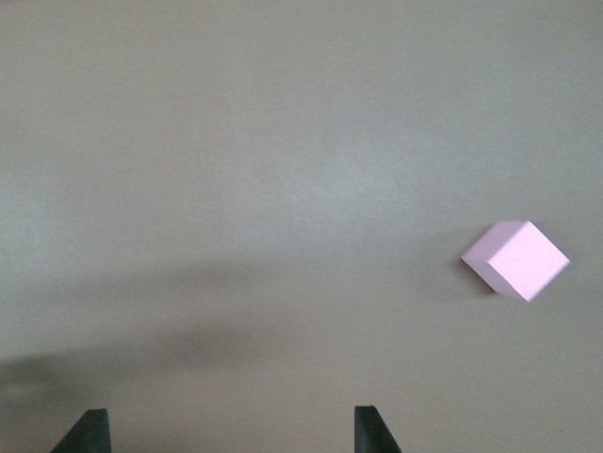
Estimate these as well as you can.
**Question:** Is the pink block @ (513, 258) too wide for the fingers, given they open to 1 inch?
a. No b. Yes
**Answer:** b

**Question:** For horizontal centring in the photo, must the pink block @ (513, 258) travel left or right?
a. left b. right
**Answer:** a

